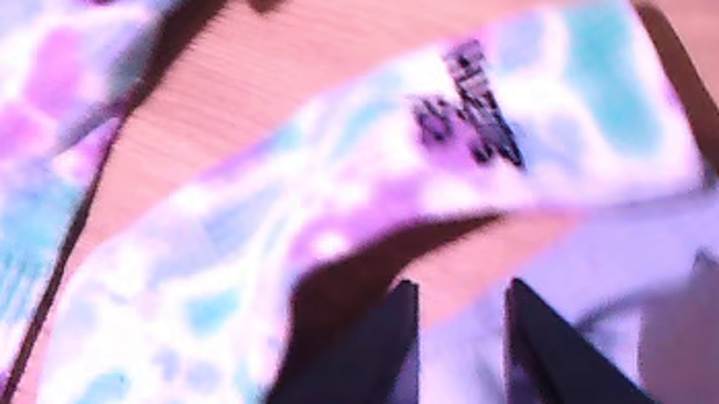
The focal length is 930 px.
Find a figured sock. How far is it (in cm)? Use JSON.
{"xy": [544, 110], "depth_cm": 24.5}
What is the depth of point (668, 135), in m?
0.23
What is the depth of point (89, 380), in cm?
27.3
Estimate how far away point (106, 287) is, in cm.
27.8
